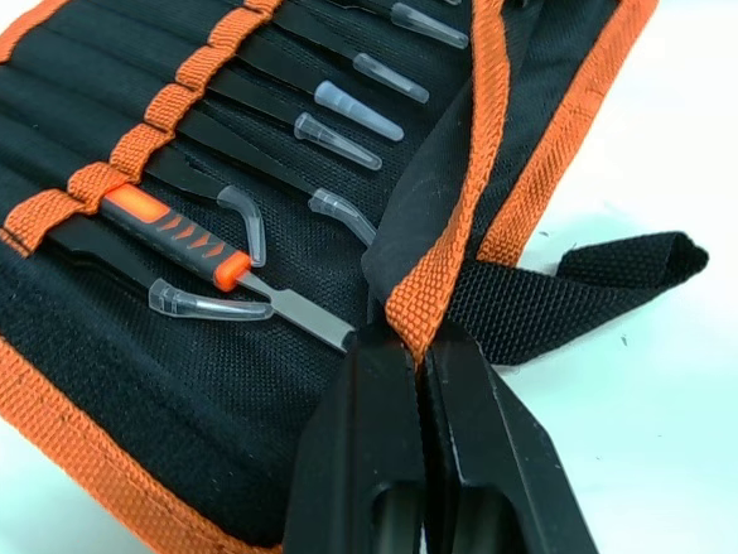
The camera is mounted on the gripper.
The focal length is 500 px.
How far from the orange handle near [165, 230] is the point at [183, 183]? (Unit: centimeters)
1.7 cm
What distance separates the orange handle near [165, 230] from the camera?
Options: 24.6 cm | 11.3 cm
11.3 cm
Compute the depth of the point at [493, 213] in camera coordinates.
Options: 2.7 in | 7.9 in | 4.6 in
4.6 in
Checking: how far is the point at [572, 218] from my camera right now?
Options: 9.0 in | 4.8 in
4.8 in
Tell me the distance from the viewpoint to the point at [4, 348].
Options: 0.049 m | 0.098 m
0.098 m
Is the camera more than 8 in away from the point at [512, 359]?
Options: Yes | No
No
